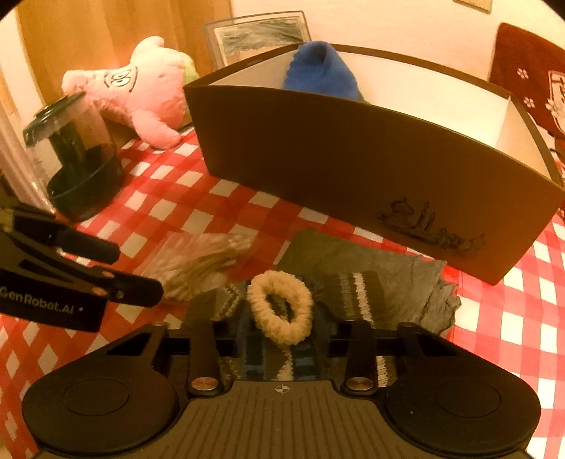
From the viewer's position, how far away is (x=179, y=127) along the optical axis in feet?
1.267

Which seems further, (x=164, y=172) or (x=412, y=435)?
(x=164, y=172)

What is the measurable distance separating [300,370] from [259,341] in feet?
0.100

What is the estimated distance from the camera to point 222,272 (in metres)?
0.223

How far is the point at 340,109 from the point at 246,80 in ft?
0.637

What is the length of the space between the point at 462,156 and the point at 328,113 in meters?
0.095

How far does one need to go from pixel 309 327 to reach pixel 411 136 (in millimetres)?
135

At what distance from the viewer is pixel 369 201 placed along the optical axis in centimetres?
20.7

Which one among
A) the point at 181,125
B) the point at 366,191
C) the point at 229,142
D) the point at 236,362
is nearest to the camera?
the point at 236,362

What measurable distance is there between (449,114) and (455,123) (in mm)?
16

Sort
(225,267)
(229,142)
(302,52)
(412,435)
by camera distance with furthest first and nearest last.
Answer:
(302,52), (229,142), (225,267), (412,435)

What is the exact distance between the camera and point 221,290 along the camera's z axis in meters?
0.185

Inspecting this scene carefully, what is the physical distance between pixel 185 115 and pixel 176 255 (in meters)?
0.272

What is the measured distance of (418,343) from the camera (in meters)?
0.072

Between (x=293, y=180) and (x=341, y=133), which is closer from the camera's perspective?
(x=341, y=133)

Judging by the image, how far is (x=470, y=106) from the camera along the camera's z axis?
0.866 ft

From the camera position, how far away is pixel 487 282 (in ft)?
0.605

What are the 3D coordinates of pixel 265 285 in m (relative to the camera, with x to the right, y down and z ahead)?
(-0.010, 0.024, 0.151)

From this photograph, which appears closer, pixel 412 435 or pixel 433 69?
pixel 412 435

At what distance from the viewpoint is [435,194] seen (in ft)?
0.538

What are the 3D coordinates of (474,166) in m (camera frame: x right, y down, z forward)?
(0.122, -0.049, 0.130)

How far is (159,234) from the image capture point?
25.9cm

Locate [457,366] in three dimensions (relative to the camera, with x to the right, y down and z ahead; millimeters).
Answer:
(49, 34, 56)
